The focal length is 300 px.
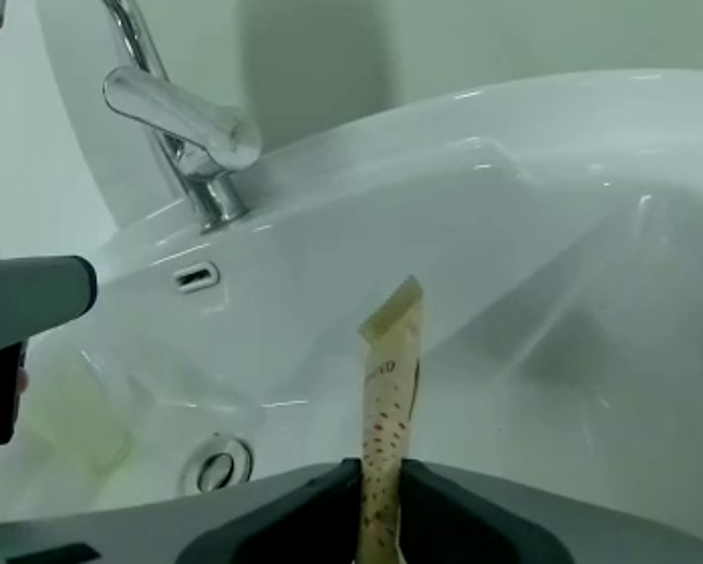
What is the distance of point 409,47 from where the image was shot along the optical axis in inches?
11.51

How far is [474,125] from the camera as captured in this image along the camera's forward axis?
193mm

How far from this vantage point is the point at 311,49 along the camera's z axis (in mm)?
315

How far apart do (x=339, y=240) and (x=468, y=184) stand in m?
0.102

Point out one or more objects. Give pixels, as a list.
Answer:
- flat tan toiletry sachet (377, 460)

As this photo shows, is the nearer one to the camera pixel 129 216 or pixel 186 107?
pixel 186 107

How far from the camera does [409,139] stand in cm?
21.2

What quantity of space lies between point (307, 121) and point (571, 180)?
29.3cm

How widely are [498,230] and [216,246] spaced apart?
22.9 centimetres

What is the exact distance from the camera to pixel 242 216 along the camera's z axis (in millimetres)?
248

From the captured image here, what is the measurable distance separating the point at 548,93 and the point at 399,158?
116 mm

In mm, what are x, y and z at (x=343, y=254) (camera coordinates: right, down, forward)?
(-6, -21, 236)

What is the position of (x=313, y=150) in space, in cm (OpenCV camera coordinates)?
(-3.2, -10.7, 23.9)

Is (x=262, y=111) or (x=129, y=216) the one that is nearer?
(x=262, y=111)

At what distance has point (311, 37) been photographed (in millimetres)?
310

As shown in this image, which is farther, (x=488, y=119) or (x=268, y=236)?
(x=268, y=236)

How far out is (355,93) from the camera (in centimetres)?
32.3

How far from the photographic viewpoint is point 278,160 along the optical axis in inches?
9.73
